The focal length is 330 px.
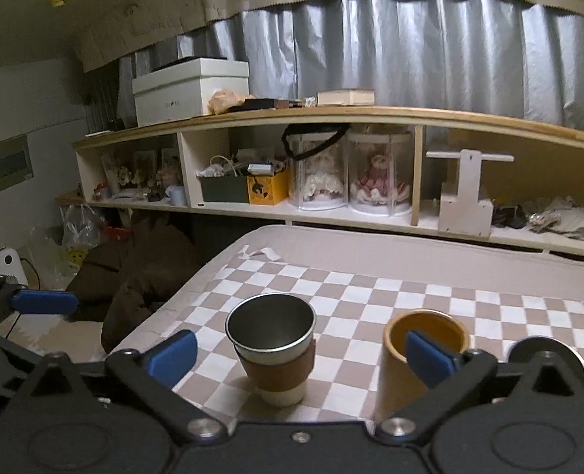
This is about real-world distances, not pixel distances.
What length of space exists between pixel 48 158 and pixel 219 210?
1719mm

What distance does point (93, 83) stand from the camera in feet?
6.194

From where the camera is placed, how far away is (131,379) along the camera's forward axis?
7.0 cm

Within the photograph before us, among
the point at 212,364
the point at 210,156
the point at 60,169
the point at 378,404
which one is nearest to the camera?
the point at 378,404

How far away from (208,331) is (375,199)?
0.595 metres

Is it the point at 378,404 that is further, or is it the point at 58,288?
the point at 58,288

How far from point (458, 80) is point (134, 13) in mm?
1408

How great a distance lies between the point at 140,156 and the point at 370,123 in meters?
1.087

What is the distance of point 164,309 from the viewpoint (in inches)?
23.99

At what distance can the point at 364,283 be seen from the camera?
1.699ft

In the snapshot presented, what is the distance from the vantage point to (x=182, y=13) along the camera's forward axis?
3.567ft

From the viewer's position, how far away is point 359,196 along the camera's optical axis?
2.955 feet

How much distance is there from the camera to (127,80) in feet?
4.392

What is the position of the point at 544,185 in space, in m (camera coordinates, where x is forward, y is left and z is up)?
(0.788, -0.764, 0.166)

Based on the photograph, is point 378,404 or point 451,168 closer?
point 378,404

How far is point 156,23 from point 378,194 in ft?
3.960

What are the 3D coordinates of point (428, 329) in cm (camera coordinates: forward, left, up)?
(26.4, -11.8, -8.0)

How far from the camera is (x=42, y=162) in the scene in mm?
1752

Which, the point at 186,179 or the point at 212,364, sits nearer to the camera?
the point at 212,364

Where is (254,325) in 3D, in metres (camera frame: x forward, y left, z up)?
(0.328, 0.039, -0.090)

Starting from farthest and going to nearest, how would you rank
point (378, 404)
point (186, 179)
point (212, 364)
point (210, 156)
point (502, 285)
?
point (210, 156) > point (186, 179) > point (502, 285) > point (212, 364) > point (378, 404)

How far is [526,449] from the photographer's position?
39mm

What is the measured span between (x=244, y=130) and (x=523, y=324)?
3.526 ft
